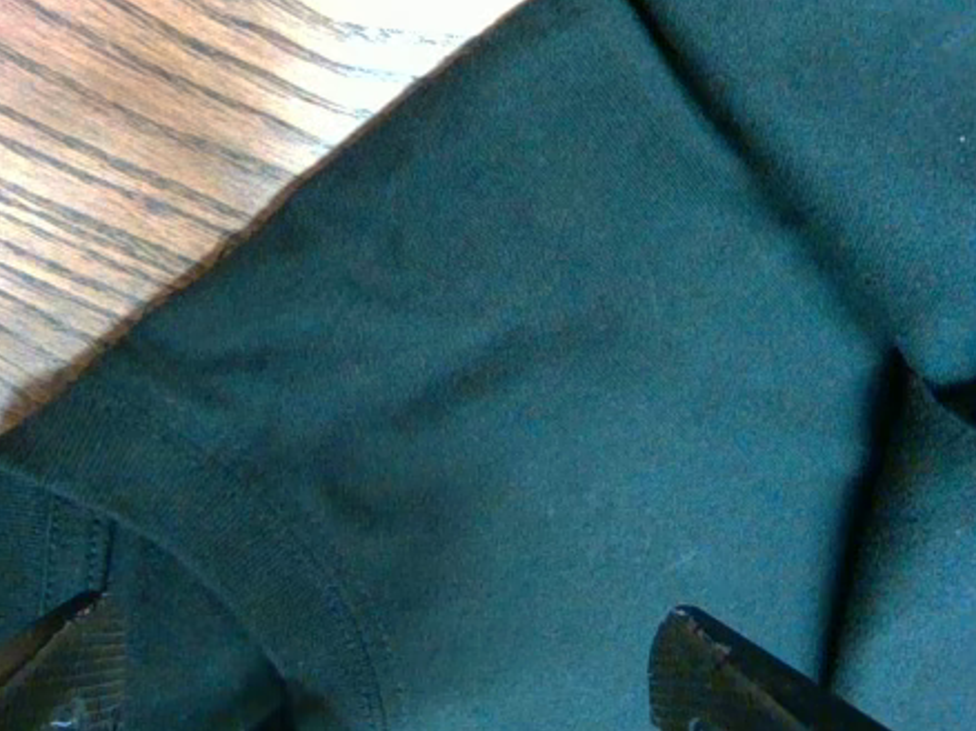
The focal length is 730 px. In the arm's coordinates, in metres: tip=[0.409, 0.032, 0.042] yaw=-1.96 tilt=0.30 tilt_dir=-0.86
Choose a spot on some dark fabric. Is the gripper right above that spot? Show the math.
Dark fabric: pixel (641, 352)
Going straight down, the gripper lands at: (352, 494)
Gap right in the image ≈ 0.060 m
Gap up in the image ≈ 0.028 m
Image right, in the arm's axes = (cos(yaw), sin(yaw)) = (cos(-1.96), sin(-1.96)) = (-0.379, -0.925)
Image up, in the arm's axes = (-sin(yaw), cos(yaw)) = (0.925, -0.379)
Move = gap right × image right + gap up × image up = 0.060 × (-0.379, -0.925) + 0.028 × (0.925, -0.379) = (0.003, -0.066) m
Target = tip + move = (0.409, 0.032) + (0.003, -0.066) = (0.412, -0.034) m
Distance to move = √(0.003² + (-0.066)²) = 0.066 m
Lined up (within 0.02 m)? 0.066 ≥ 0.02, so no
